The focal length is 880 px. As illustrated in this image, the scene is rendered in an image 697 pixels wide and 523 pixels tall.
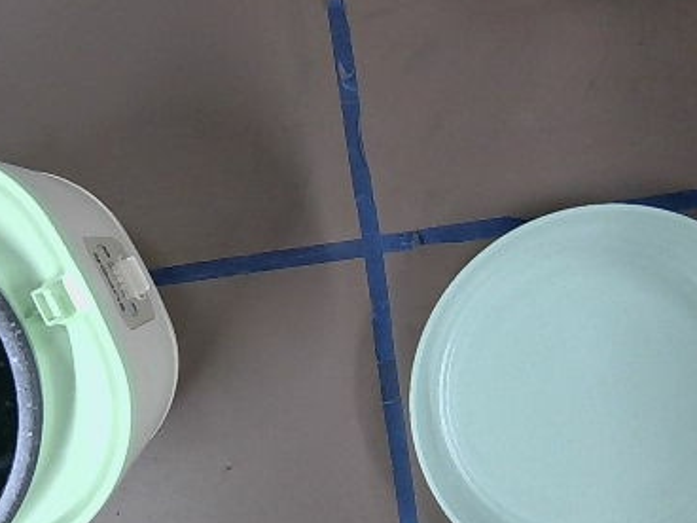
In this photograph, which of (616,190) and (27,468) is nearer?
(27,468)

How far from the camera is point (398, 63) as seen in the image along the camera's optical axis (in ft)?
1.537

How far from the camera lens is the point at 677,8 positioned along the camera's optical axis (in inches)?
18.45

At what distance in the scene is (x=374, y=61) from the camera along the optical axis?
468 millimetres

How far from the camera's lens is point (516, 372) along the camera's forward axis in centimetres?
46.7

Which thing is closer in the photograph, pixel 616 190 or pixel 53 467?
pixel 53 467

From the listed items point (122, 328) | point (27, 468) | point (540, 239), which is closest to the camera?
point (27, 468)

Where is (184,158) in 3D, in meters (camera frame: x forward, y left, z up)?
(0.470, 0.089, 0.056)

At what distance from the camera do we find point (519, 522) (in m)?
0.470

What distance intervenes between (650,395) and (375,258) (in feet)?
0.529

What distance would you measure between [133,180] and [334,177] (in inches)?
4.29

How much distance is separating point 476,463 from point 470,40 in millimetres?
223

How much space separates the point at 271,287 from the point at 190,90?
0.115m

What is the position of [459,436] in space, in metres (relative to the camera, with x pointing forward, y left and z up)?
(0.465, -0.058, -0.093)

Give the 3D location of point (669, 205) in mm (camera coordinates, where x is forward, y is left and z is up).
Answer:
(474, -168, 29)

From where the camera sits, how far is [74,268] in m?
0.316

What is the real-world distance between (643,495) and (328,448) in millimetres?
168

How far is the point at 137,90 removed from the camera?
0.468 m

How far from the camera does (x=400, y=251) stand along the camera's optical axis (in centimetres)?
47.4

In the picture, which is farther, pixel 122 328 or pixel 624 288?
pixel 624 288

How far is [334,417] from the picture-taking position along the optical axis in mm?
478

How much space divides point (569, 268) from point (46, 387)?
0.894ft

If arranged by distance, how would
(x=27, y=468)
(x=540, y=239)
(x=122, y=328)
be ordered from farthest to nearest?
(x=540, y=239) → (x=122, y=328) → (x=27, y=468)
